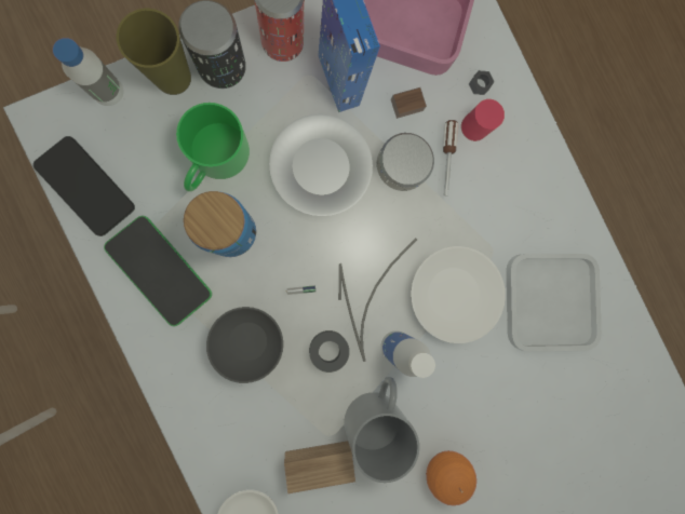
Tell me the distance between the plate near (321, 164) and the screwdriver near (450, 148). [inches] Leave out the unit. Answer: 8.0
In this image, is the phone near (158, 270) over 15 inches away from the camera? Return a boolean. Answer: true
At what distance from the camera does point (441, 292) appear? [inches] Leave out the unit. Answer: 27.1
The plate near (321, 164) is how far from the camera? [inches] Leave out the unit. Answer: 26.7
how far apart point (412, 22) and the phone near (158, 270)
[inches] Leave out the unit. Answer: 22.0
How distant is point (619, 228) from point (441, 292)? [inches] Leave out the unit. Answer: 56.2
